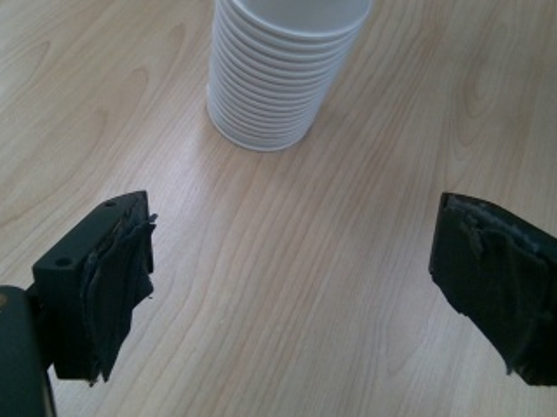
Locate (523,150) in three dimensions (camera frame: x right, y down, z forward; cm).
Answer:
(18.4, -4.4, 29.6)

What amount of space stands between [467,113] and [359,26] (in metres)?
0.162

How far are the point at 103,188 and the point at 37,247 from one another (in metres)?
0.047

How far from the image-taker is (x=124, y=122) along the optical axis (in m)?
0.231

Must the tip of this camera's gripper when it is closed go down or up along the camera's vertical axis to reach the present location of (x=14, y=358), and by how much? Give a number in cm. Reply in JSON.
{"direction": "down", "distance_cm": 1.9}

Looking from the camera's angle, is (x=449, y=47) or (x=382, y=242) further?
(x=449, y=47)

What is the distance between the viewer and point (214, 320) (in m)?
0.198

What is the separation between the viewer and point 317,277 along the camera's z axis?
0.722 feet

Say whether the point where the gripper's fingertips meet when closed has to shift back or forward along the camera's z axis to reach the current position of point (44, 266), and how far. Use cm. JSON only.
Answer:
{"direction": "back", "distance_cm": 5.0}

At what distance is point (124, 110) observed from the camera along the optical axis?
234mm

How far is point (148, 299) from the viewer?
194mm

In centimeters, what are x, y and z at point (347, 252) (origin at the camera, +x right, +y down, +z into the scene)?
(4.1, 2.7, 23.0)

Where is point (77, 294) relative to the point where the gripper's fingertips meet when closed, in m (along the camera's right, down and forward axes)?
(-0.037, 0.013, -0.049)

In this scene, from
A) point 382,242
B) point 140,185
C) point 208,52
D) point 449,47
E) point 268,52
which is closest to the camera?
point 268,52

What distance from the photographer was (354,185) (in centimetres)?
25.0

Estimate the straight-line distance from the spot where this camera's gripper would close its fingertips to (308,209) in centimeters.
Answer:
12.5

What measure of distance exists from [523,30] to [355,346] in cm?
33.1

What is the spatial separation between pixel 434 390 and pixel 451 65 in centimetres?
24.7

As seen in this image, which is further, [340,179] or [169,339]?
[340,179]

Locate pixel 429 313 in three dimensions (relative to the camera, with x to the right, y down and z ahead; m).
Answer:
(0.088, 0.062, 0.227)

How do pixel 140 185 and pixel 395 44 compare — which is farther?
pixel 395 44

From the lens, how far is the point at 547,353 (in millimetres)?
72

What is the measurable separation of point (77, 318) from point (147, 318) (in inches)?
5.33

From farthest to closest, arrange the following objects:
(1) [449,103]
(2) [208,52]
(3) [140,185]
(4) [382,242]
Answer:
(1) [449,103], (2) [208,52], (4) [382,242], (3) [140,185]

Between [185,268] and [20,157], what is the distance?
0.382 feet

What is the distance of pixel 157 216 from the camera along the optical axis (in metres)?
0.212

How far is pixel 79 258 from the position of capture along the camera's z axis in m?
0.065
